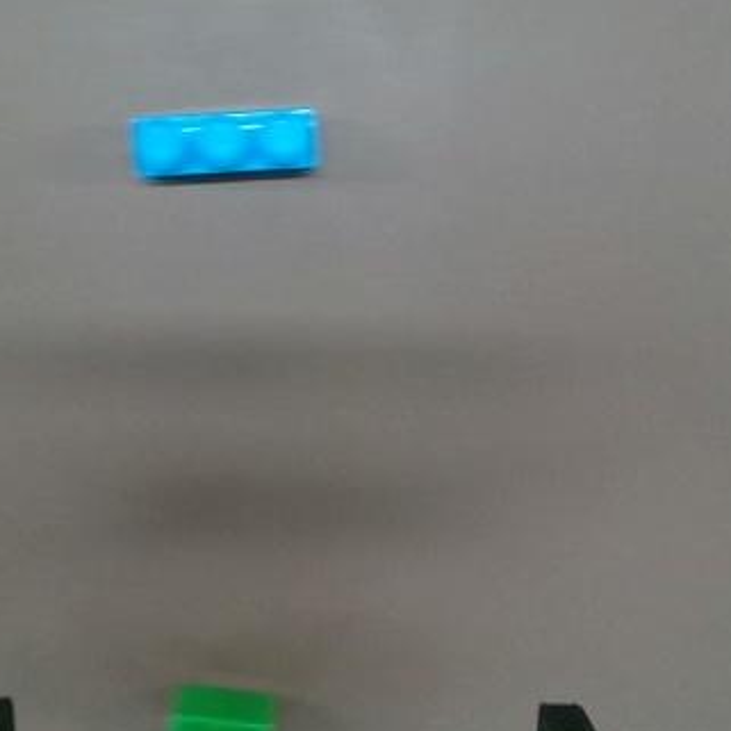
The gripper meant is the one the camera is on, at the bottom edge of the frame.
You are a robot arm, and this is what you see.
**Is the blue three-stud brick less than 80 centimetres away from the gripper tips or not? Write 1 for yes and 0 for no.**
1

